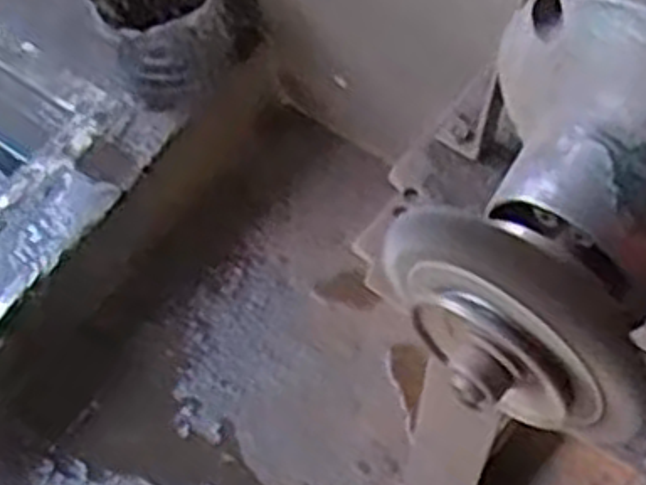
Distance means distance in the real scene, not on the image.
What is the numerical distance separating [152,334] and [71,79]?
0.357 meters

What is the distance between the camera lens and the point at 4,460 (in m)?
1.420

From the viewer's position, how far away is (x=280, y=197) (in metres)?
1.613

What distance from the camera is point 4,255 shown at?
145.1 centimetres

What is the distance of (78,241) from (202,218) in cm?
18.2

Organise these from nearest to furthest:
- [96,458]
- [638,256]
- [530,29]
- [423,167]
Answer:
[638,256]
[530,29]
[423,167]
[96,458]

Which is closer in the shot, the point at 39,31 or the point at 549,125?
the point at 549,125

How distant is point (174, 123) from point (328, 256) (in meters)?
0.268

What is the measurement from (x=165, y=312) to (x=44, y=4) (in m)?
0.476

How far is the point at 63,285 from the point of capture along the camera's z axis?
1.465 meters

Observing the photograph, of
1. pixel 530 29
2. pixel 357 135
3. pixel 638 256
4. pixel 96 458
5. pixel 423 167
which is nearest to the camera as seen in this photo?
pixel 638 256

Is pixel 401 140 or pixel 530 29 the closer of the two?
pixel 530 29

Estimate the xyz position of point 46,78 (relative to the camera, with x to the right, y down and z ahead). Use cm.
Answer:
(-37.0, -21.8, 157.9)

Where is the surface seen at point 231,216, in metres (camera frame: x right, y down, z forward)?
(-0.126, -0.035, 1.590)

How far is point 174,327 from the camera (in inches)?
60.10

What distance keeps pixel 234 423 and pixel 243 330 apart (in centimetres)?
13.2

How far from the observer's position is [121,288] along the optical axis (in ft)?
4.944

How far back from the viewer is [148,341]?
1510mm

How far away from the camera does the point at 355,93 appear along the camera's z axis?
59.41 inches

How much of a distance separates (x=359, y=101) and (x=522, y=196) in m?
1.114

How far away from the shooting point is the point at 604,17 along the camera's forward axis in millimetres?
414

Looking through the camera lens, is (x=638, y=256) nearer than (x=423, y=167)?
Yes

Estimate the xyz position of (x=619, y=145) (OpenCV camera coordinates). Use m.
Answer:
(0.109, -0.036, 0.414)
